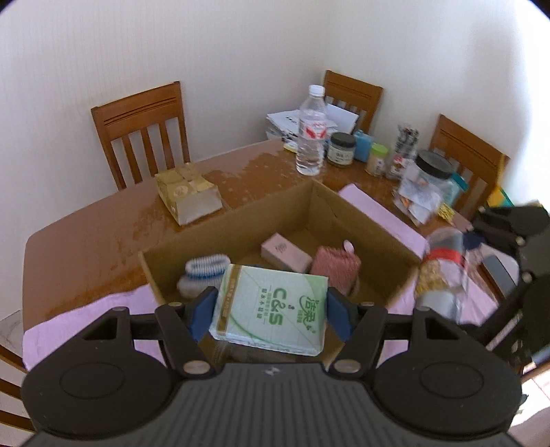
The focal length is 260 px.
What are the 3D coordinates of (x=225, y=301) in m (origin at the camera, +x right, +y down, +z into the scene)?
(-0.024, 0.035, 0.127)

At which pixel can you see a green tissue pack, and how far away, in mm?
(271, 309), 122 mm

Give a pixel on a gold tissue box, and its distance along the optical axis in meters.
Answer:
(187, 197), 0.439 meters

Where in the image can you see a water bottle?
(311, 132)

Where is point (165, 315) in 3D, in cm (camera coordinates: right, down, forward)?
(-4.0, 3.1, 8.7)

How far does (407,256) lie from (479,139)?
927 mm

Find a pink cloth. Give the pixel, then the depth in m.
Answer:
(86,309), 0.309 m

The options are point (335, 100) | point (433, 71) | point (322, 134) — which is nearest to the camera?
point (322, 134)

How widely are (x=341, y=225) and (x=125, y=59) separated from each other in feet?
3.115

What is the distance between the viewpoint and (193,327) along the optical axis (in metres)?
0.100

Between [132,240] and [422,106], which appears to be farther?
[422,106]

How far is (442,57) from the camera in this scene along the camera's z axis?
2.356ft

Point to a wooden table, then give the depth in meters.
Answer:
(86, 240), 0.415 meters

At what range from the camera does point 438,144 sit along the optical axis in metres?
0.912

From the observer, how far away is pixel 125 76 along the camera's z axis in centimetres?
71.5

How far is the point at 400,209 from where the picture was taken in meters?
0.522

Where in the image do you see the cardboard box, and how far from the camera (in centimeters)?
[240, 216], 34.5 centimeters

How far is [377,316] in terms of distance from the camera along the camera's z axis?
8.6 centimetres

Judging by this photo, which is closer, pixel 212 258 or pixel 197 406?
pixel 197 406

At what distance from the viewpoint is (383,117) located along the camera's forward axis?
1.125 m

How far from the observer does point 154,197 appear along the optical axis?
521mm

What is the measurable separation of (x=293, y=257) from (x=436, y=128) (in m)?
1.000

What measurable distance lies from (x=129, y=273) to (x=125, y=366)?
378 mm
